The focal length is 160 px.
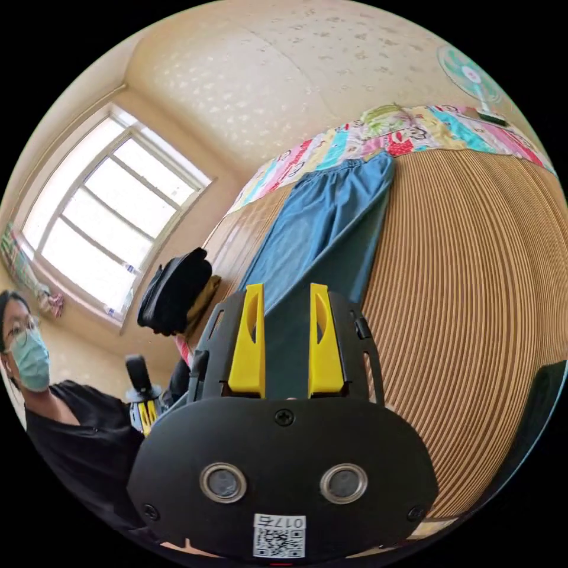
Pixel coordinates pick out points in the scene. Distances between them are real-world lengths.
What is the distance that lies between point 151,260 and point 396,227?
2.153 metres

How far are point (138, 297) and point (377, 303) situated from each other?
7.196 feet

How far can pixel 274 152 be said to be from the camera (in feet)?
4.777

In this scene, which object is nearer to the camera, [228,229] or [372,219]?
[372,219]

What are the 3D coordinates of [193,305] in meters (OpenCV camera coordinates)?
(-0.399, 0.068, 0.672)

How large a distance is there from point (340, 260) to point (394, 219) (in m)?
0.182

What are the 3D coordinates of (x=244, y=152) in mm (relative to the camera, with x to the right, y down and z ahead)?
(-469, -1663, 1561)

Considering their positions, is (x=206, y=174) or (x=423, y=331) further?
(x=206, y=174)

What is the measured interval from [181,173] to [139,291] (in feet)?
5.435

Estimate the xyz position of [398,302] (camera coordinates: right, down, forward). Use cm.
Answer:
(20.7, 2.1, 25.6)

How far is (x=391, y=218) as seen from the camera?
0.342 metres

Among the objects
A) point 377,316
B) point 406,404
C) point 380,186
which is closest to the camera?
point 406,404

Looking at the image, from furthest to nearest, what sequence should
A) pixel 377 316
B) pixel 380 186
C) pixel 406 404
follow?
pixel 380 186
pixel 377 316
pixel 406 404

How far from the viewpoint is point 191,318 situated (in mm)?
663

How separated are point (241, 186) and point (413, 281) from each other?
7.921 feet

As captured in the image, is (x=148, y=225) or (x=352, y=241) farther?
(x=148, y=225)

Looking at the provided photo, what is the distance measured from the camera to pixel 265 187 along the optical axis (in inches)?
43.29

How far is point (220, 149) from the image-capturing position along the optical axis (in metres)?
1.603

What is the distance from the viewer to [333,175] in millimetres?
545

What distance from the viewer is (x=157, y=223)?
1643 mm

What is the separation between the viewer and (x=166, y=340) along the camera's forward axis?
1681 millimetres

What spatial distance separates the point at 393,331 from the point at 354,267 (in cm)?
15.9

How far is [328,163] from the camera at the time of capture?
70.5cm
